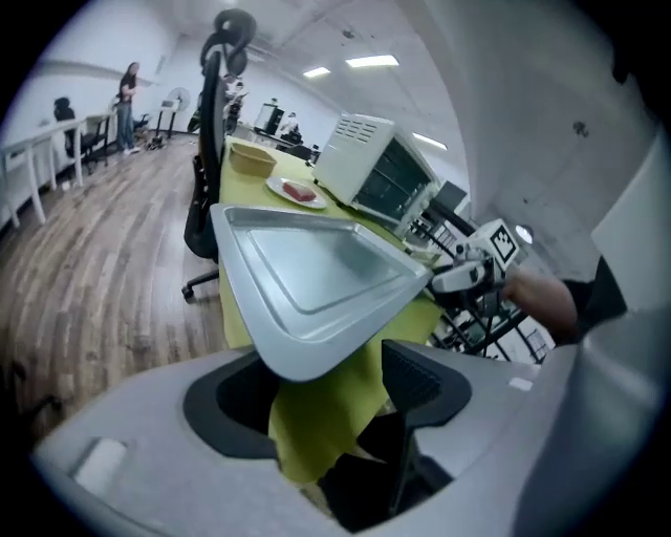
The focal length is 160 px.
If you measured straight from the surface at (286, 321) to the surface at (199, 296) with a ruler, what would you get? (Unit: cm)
around 99.1 cm
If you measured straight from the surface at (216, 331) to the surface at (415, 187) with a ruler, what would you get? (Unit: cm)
around 115.9 cm
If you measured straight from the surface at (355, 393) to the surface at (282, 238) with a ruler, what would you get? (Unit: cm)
around 19.0 cm
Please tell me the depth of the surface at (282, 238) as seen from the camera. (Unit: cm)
around 20.2 cm
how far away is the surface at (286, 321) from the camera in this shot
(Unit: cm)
around 10.2 cm
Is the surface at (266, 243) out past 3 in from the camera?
yes
